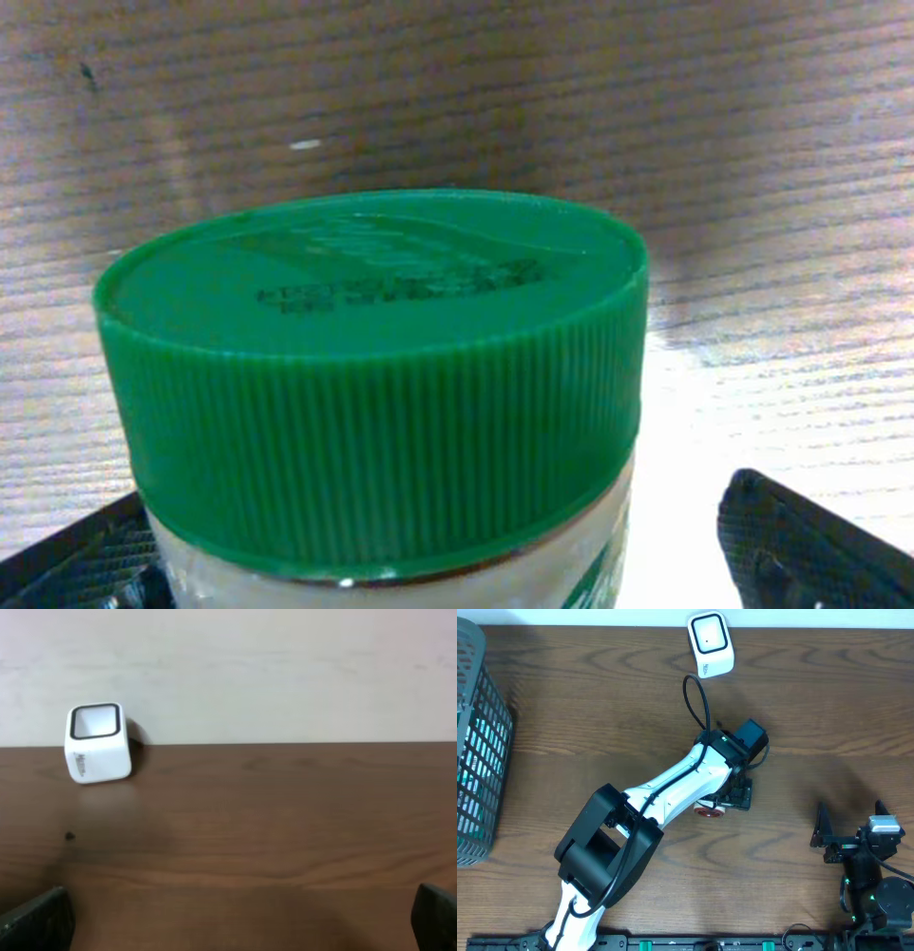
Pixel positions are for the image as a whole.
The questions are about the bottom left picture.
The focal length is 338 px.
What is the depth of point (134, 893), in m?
0.318
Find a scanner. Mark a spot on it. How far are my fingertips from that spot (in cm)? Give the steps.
Where the fingertips would meet: pixel (237, 917), depth ≈ 9.5 cm
Scanner: pixel (96, 743), depth ≈ 47.7 cm
Ahead = object depth − fingertip depth = 47.7 − 9.5 = 38.2 cm
Right of the fingertips ≈ -20.1 cm
Down from the fingertips ≈ -10.7 cm
Distance = √(ahead² + right² + down²) = √(38.2² + (-20.1)² + (-10.7)²) = 44.5 cm
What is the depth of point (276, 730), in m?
0.605
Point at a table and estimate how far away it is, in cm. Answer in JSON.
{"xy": [324, 816], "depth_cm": 41.4}
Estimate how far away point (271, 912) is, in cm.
29.4
